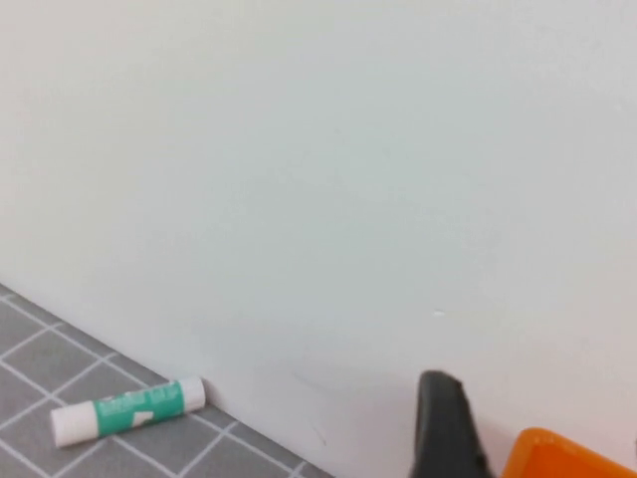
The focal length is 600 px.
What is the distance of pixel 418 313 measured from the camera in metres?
0.279

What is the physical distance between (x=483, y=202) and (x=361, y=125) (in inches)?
2.38

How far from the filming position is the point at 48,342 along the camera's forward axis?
15.25 inches

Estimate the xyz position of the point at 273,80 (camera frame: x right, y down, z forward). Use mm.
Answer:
(-19, -78, 271)

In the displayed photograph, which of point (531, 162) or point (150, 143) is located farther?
point (150, 143)

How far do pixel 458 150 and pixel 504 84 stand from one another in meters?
0.030

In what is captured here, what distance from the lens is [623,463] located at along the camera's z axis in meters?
0.256

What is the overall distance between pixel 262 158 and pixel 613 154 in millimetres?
151

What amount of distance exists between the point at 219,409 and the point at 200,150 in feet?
0.511

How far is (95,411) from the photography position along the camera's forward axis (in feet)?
1.066

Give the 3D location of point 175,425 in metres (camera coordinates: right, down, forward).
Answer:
(-0.080, 0.098, 0.346)

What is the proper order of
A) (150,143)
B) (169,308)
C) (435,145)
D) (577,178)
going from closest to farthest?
(577,178) → (435,145) → (150,143) → (169,308)

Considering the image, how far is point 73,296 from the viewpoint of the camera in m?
0.398

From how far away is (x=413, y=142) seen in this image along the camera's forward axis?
0.820ft

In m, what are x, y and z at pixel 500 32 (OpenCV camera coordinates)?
(0.066, -0.080, 0.219)

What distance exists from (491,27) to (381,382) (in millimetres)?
173

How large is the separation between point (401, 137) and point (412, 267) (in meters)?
0.059

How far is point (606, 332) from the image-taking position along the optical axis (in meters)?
0.240

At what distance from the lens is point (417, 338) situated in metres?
0.284

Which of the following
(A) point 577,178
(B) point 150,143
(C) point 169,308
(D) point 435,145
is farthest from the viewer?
(C) point 169,308

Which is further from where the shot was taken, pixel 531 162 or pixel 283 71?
pixel 283 71

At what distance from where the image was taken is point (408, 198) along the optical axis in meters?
0.260
